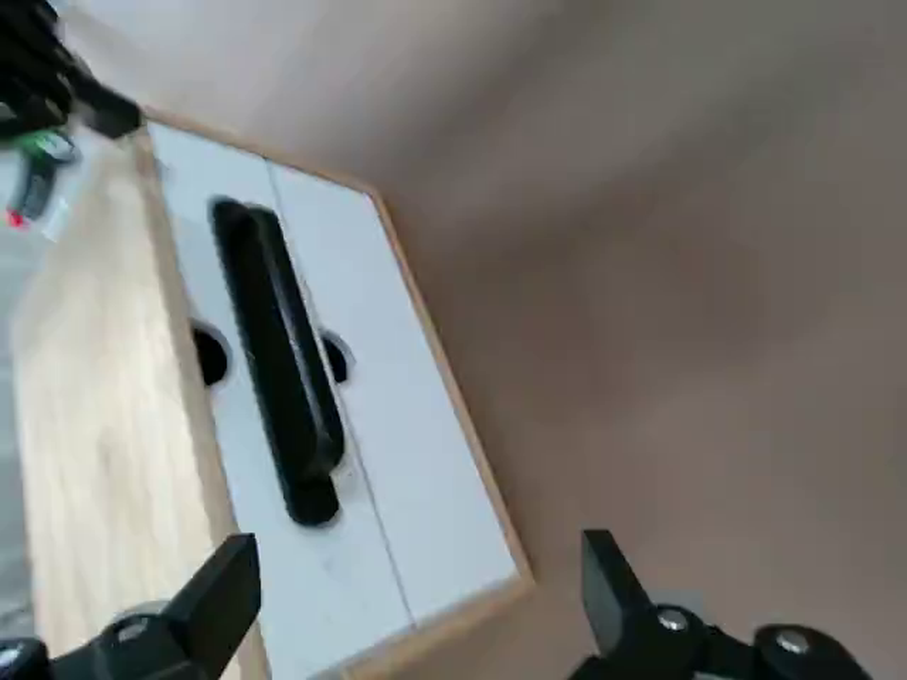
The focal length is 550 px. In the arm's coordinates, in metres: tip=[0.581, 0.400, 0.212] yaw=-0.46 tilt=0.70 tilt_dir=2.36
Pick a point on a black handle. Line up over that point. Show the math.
Black handle: at (301, 414)
Where the gripper would land: (667, 458)
Gap right in the image ~ -0.127 m
Gap up in the image ~ 0.030 m
Image right, in the arm's axes = (cos(yaw), sin(yaw)) = (cos(-0.46), sin(-0.46)) = (0.896, -0.444)
Image up, in the arm's axes = (-sin(yaw), cos(yaw)) = (0.444, 0.896)
Move = gap right * image right + gap up * image up = -0.127 * (0.896, -0.444) + 0.030 * (0.444, 0.896) = (-0.100, 0.083) m
Goal = tip + move = (0.581, 0.400) + (-0.100, 0.083) = (0.481, 0.483) m
Distance to move = sqrt((-0.100)**2 + 0.083**2) = 0.130 m
Lined up to begin with (within 0.02 m)? 0.130 >= 0.02, so no
